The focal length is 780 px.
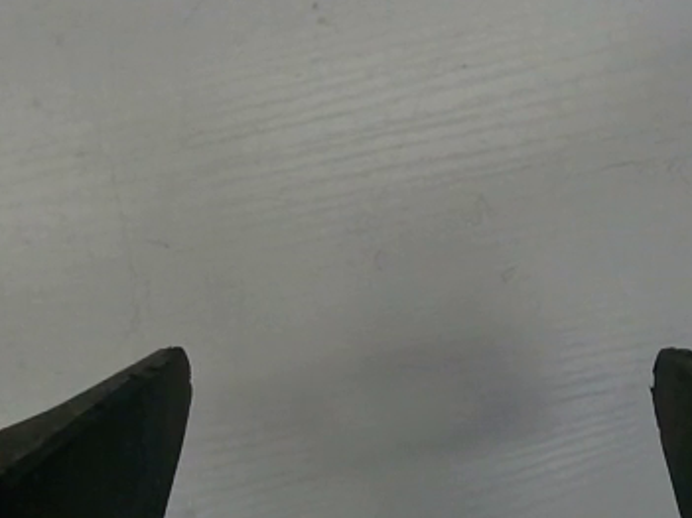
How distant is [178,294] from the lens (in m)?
0.237

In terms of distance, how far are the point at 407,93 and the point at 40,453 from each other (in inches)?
6.33

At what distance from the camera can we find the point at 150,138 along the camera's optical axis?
0.237 m

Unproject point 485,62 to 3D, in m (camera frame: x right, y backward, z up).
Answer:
(0.042, -0.228, 0.059)

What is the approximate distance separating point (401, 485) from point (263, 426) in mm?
45

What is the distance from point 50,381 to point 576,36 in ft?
0.616

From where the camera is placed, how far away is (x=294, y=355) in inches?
9.25

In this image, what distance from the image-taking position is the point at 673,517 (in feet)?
0.744

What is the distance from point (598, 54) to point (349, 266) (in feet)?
0.322

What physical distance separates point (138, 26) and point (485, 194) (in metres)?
0.114

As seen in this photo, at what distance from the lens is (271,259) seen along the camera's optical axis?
235 millimetres

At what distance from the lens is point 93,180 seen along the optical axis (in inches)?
9.39

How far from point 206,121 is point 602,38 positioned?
12.1 centimetres

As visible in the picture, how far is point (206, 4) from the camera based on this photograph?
0.234 metres

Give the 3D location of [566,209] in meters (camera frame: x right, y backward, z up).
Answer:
(0.066, -0.227, 0.015)

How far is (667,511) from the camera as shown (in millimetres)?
227

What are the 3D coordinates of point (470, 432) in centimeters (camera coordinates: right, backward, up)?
(3.8, -23.1, -5.2)

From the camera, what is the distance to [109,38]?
237 mm
